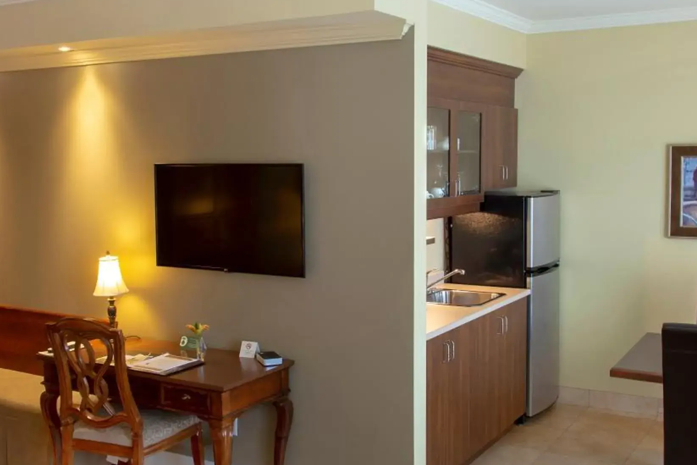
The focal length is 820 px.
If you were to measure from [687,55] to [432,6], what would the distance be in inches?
71.8

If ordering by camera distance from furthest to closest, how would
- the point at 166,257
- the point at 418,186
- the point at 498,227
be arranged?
the point at 498,227 → the point at 166,257 → the point at 418,186

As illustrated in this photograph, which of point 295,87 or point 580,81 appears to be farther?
point 580,81

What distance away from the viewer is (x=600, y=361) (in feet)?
18.0

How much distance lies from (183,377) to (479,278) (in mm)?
2239

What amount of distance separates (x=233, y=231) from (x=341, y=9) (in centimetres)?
125

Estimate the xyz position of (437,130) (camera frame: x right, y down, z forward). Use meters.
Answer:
(0.49, -0.56, 4.49)

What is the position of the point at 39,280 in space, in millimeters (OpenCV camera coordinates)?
(-1828, 284, 4827)

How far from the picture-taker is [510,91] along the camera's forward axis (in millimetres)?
5539

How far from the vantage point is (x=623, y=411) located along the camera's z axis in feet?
17.8

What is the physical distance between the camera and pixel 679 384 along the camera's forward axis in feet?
11.2

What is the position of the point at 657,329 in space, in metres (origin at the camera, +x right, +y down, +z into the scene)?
(1.98, 0.62, 5.23)

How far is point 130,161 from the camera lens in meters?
4.36

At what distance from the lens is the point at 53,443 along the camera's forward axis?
4.02 meters

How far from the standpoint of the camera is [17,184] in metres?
4.84

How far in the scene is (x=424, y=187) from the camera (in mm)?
3628

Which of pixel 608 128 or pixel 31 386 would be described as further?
pixel 608 128

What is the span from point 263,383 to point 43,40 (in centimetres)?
209

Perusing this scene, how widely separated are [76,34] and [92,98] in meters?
0.48

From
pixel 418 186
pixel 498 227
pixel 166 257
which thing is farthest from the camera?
pixel 498 227

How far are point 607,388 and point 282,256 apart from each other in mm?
2774

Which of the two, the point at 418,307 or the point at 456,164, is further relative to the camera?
the point at 456,164

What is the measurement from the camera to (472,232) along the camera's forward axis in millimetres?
5216
